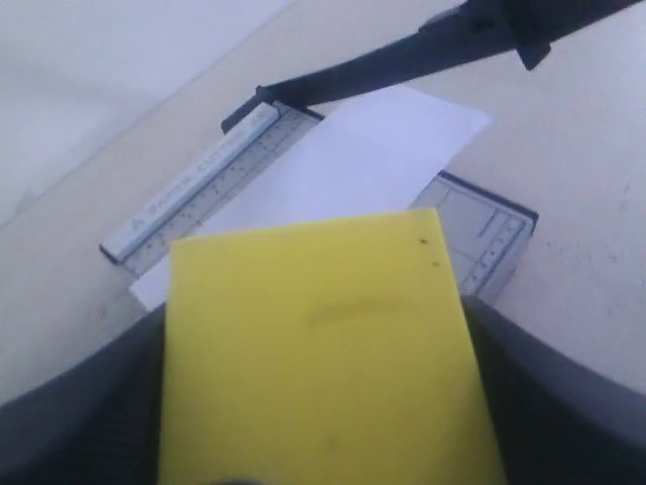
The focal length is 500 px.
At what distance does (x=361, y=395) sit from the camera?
0.243 feet

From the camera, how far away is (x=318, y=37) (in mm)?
521

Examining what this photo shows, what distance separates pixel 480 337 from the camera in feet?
0.35

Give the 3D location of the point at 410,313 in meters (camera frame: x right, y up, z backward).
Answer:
(0.019, -0.020, -0.104)

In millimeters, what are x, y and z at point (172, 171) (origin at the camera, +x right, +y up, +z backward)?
(-132, 43, -440)

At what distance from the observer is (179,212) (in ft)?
1.18

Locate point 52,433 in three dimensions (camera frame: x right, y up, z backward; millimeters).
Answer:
(-39, -31, -72)

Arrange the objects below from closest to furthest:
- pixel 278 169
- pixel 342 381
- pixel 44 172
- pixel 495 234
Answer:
pixel 342 381, pixel 495 234, pixel 278 169, pixel 44 172

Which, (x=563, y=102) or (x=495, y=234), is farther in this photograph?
(x=563, y=102)

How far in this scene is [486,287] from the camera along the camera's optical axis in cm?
28.6

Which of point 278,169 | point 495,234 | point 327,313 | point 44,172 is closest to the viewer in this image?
point 327,313

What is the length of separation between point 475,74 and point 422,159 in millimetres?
144

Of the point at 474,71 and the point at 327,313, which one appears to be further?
the point at 474,71

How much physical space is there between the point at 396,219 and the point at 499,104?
1.129 ft

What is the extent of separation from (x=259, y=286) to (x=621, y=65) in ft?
1.43

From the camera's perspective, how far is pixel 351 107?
0.40 m

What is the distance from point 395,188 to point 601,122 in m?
0.18

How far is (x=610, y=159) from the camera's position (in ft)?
1.20

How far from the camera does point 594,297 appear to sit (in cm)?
30.9

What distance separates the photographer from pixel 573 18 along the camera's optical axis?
8.02 inches

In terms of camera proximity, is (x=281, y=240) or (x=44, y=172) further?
(x=44, y=172)

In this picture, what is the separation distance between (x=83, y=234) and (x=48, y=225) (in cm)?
3.8

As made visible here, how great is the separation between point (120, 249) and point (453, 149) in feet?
0.82
